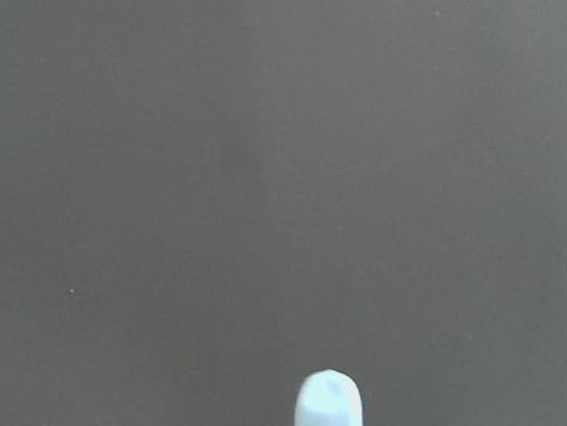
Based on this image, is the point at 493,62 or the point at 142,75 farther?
the point at 142,75

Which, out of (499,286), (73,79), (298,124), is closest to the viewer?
(499,286)

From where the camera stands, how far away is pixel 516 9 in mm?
249

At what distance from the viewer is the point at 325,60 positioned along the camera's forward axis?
0.261 metres

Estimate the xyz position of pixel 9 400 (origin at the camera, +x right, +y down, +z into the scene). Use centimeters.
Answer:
(-11.0, 7.5, 26.9)

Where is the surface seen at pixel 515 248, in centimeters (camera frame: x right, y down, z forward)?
(8.2, 1.3, 24.0)

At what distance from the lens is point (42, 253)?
0.274 metres

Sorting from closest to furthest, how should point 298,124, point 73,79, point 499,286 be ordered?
point 499,286
point 298,124
point 73,79

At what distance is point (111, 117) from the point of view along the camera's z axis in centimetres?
27.5

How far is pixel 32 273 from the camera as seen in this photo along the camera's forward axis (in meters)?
0.274

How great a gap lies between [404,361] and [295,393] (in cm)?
4.2

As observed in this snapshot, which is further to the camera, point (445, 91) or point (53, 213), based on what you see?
point (53, 213)

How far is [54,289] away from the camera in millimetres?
271

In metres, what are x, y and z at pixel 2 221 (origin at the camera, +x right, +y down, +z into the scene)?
(-0.117, 0.003, 0.279)

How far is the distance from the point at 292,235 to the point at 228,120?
0.053m

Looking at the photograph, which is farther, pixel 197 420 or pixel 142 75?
pixel 142 75

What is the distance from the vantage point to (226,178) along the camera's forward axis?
0.862 feet

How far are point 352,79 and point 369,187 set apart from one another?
1.67 inches

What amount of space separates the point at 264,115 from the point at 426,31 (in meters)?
0.069

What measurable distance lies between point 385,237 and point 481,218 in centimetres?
3.5

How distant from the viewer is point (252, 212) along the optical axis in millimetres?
259

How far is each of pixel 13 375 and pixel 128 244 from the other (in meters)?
0.071

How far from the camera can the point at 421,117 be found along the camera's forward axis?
0.824 ft
